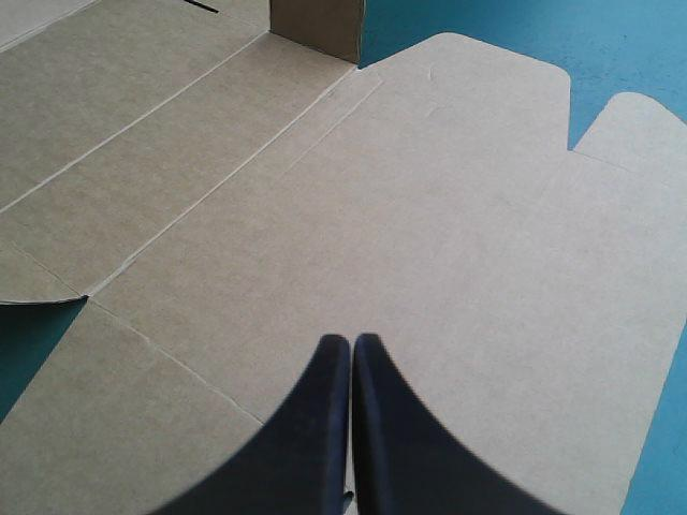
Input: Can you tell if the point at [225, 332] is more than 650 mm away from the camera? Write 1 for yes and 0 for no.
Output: 0
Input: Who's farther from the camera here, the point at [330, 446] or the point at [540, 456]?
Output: The point at [540, 456].
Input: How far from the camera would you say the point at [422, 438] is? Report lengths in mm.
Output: Roughly 78 mm from the viewpoint.
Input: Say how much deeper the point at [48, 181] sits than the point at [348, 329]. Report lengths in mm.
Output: That's about 74 mm.
